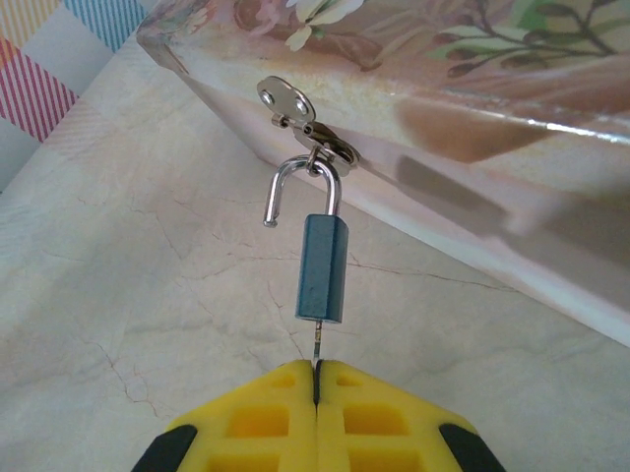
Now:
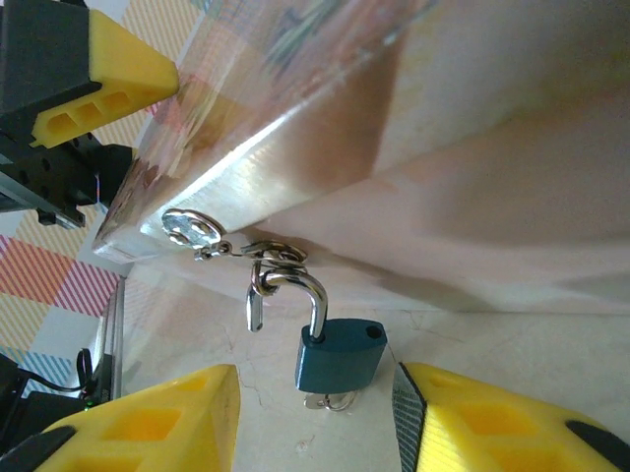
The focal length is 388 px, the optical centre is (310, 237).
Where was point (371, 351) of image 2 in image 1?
moved
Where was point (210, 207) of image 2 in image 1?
moved
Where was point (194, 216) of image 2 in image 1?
moved
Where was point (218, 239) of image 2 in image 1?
moved
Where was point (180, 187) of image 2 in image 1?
moved
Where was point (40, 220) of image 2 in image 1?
out of view
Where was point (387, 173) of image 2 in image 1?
moved
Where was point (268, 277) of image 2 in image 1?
moved
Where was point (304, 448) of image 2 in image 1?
hidden
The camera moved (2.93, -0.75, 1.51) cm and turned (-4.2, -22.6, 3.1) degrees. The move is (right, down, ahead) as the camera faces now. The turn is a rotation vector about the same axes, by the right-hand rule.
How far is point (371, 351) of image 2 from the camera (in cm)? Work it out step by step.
Match in image 1: it moved, so can't triangulate
Depth ≈ 11.1 cm
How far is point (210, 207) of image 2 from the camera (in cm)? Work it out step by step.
Match in image 1: it moved, so can't triangulate
Depth ≈ 7.8 cm
